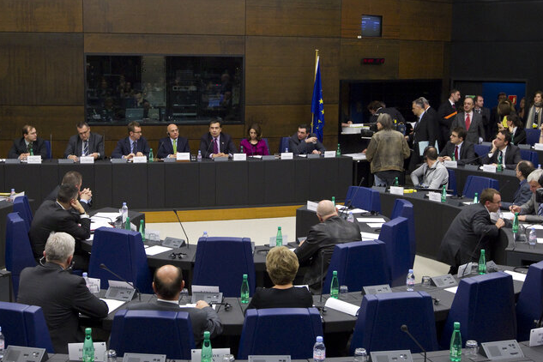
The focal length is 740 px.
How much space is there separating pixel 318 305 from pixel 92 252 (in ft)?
6.93

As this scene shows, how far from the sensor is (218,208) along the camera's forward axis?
33.8ft

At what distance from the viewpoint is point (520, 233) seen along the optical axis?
6.86m

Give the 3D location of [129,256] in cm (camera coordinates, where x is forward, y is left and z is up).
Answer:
(587, 114, -60)

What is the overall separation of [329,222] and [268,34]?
22.3ft

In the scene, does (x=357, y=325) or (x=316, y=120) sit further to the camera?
(x=316, y=120)

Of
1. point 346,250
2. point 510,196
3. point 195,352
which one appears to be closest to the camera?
point 195,352

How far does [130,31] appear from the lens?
11511 mm

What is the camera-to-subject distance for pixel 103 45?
11436 mm

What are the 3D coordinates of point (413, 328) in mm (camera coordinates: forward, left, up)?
(4330, -827, -859)

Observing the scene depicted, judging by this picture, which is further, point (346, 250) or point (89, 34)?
point (89, 34)

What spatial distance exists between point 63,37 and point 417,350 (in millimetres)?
8669

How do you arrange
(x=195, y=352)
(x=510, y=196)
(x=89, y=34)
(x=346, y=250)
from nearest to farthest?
(x=195, y=352), (x=346, y=250), (x=510, y=196), (x=89, y=34)

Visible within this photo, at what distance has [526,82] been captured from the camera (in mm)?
13781

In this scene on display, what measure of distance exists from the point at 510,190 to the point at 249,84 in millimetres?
4826

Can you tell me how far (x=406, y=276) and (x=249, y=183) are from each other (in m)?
3.85

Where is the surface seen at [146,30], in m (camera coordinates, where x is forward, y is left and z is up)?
(11.59, 1.99, 2.39)

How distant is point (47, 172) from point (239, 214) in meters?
2.68

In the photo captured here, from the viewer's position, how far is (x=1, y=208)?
26.1 ft

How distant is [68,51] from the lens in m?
11.3

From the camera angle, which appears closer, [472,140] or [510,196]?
[510,196]

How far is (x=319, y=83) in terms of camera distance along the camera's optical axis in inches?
481

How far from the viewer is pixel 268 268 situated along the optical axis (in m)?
4.48
